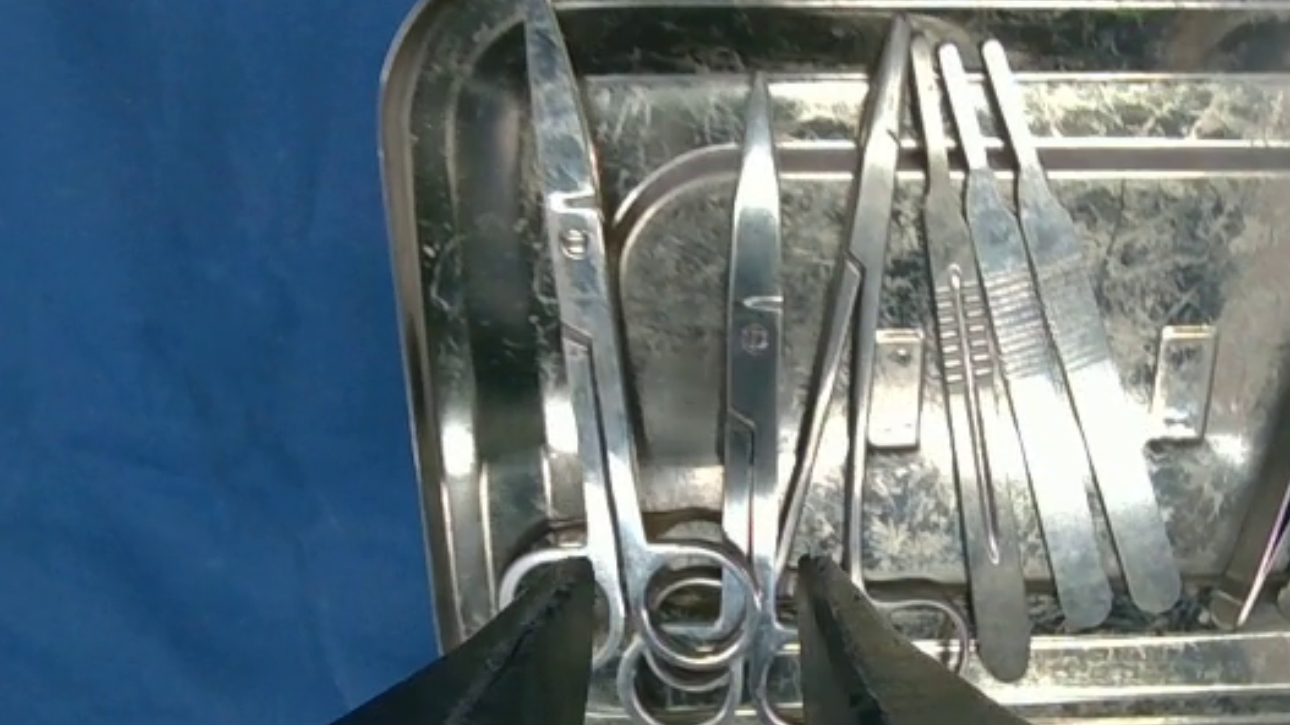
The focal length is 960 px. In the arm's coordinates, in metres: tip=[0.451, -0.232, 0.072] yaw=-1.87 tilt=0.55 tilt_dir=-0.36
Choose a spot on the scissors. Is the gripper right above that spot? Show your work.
Scissors: at (627, 562)
Where the gripper would land: (698, 464)
Offset right in the image ≈ -0.014 m
Offset up in the image ≈ -0.021 m
Image right, in the arm's axes = (cos(yaw), sin(yaw)) = (cos(-1.87), sin(-1.87)) = (-0.295, -0.956)
Image up, in the arm's axes = (-sin(yaw), cos(yaw)) = (0.956, -0.295)
Move = offset right * image right + offset up * image up = -0.014 * (-0.295, -0.956) + (-0.021) * (0.956, -0.295) = (-0.016, 0.020) m
Target = tip + move = (0.451, -0.232) + (-0.016, 0.020) = (0.435, -0.212) m
Length of the move = sqrt((-0.016)^2 + 0.020^2) = 0.026 m
Lined up (within 0.02 m)? 0.026 >= 0.02, so no
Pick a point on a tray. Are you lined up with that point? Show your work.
Tray: at (1220, 91)
Where the gripper would land: (698, 464)
Offset right in the image ≈ 0.098 m
Offset up in the image ≈ 0.073 m
Image right, in the arm's axes = (cos(yaw), sin(yaw)) = (cos(-1.87), sin(-1.87)) = (-0.295, -0.956)
Image up, in the arm's axes = (-sin(yaw), cos(yaw)) = (0.956, -0.295)
Move = offset right * image right + offset up * image up = 0.098 * (-0.295, -0.956) + 0.073 * (0.956, -0.295) = (0.041, -0.115) m
Target = tip + move = (0.451, -0.232) + (0.041, -0.115) = (0.492, -0.347) m
Length of the move = sqrt(0.041^2 + (-0.115)^2) = 0.122 m
Lined up (within 0.02 m)? 0.122 >= 0.02, so no
